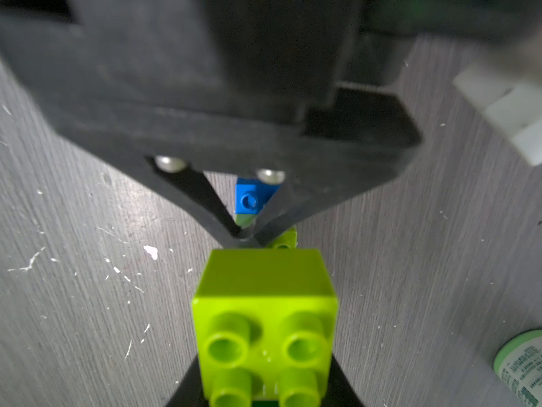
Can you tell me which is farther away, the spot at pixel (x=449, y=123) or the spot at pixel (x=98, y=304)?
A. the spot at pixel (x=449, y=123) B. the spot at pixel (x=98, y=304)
B. the spot at pixel (x=98, y=304)
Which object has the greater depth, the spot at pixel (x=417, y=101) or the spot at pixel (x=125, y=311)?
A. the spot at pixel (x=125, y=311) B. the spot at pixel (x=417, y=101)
A. the spot at pixel (x=125, y=311)
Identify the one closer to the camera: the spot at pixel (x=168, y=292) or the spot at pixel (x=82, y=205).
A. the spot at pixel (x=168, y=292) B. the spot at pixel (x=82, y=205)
B. the spot at pixel (x=82, y=205)
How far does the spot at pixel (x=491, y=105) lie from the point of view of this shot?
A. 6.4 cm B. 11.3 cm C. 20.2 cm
A. 6.4 cm
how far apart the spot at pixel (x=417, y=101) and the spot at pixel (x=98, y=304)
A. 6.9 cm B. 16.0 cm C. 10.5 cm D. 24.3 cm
D. 24.3 cm
